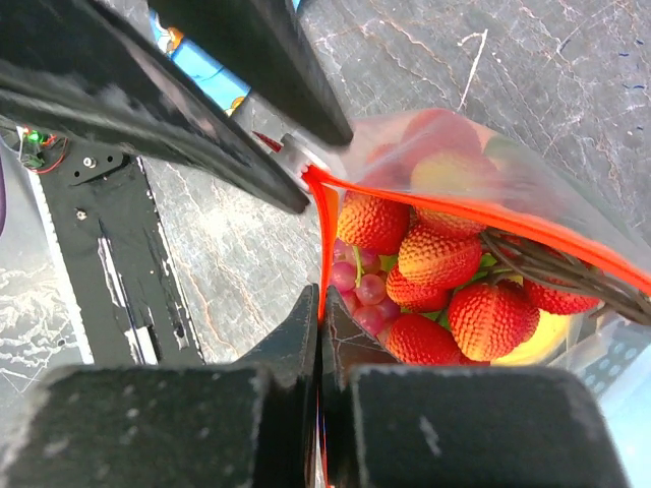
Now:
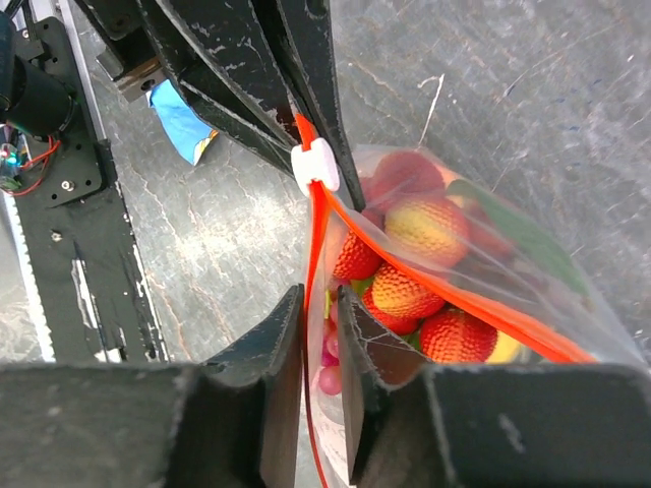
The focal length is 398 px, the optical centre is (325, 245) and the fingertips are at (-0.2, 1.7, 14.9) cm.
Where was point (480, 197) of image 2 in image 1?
[521, 158]
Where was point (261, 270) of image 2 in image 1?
[289, 248]
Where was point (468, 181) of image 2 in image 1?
[509, 142]
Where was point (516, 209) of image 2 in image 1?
[564, 175]
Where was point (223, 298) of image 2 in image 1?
[249, 277]
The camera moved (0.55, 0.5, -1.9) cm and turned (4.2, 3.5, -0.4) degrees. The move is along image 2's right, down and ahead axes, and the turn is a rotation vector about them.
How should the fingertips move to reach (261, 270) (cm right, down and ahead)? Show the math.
In image 1: (289, 248)
Lens distortion: small
Corrected for the turn = (289, 248) rotated by (-4.2, -3.5, 0.4) degrees = (264, 277)
Parallax in y = 277 - 270 = 7 px, too small to triangulate
Depth by eye ≈ 37.0 cm
Right of the camera = (x - centre x) · depth / focal length = (261 - 325) · 37.0 / 398 = -5.9 cm
Down from the camera = (y - centre y) · depth / focal length = (270 - 245) · 37.0 / 398 = 2.3 cm
Offset = (right, down, depth) - fingertips = (-5.9, 2.3, 37.0) - (-0.2, 1.7, 14.9) = (-5.7, 0.6, 22.1) cm
Would the fingertips close on that exact spot? no
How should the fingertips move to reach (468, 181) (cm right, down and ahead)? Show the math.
In image 1: (509, 142)
Lens distortion: too large to triangulate
Depth by eye ≈ 34.9 cm
Right of the camera = (x - centre x) · depth / focal length = (468 - 325) · 34.9 / 398 = 12.5 cm
Down from the camera = (y - centre y) · depth / focal length = (181 - 245) · 34.9 / 398 = -5.6 cm
Offset = (right, down, depth) - fingertips = (12.5, -5.6, 34.9) - (-0.2, 1.7, 14.9) = (12.7, -7.3, 20.0) cm
Would the fingertips close on that exact spot? no
